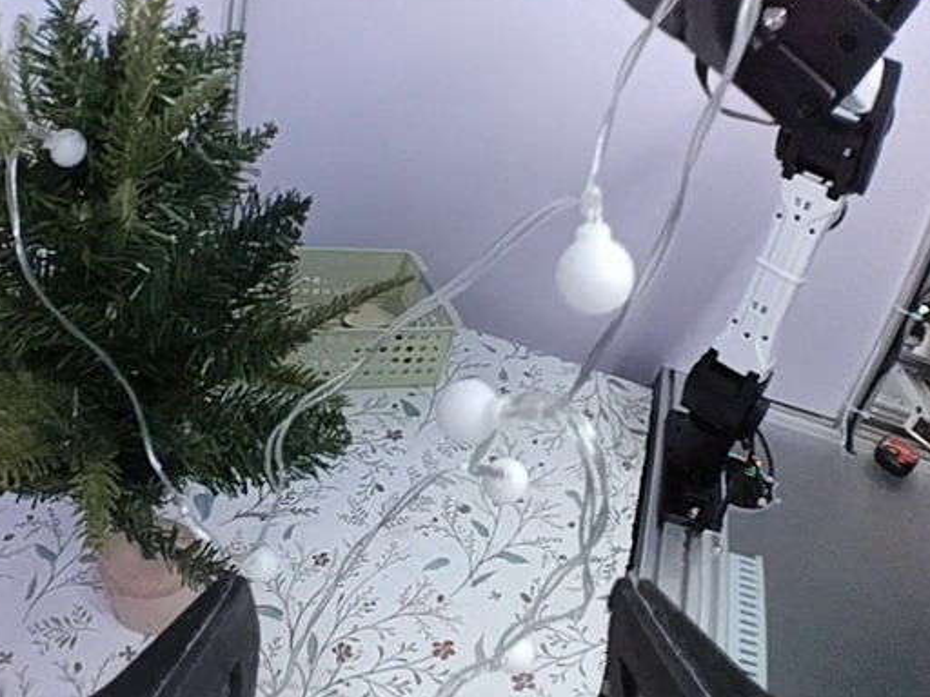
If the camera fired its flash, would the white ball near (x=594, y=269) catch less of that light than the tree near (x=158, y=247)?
no
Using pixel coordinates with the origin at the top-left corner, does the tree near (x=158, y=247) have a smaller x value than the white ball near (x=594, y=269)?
yes
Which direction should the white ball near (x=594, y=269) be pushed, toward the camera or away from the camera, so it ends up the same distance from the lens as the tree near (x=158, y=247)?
away from the camera
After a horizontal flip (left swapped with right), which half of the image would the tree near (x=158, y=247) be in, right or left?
right
